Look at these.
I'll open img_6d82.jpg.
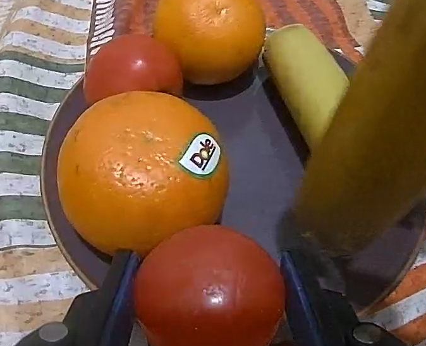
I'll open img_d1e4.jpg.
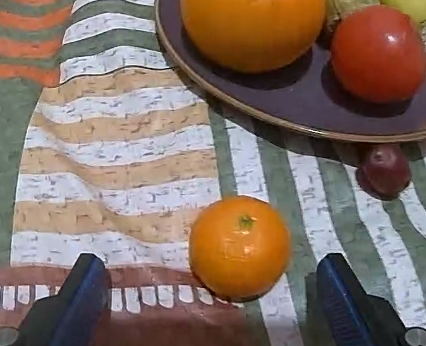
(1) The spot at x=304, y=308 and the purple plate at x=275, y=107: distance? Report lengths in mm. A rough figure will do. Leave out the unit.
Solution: 81
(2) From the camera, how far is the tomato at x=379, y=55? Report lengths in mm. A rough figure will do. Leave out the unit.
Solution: 143
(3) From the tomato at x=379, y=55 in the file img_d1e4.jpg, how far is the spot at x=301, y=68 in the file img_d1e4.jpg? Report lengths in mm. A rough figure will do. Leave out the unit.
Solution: 49
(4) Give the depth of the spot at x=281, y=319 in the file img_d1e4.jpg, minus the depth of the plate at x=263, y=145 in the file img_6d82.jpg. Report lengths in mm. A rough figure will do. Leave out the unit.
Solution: -76
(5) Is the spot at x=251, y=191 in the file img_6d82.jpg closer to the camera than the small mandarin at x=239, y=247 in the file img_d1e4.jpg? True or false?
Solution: False
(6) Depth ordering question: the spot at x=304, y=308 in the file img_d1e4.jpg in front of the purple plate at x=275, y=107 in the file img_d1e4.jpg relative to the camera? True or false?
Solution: True
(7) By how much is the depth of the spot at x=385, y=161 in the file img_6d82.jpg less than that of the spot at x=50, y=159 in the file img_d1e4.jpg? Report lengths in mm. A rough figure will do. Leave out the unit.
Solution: 55
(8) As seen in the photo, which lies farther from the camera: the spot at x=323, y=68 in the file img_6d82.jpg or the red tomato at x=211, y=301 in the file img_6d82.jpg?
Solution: spot at x=323, y=68 in the file img_6d82.jpg
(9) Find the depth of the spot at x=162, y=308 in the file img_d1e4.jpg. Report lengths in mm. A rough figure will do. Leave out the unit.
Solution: 124
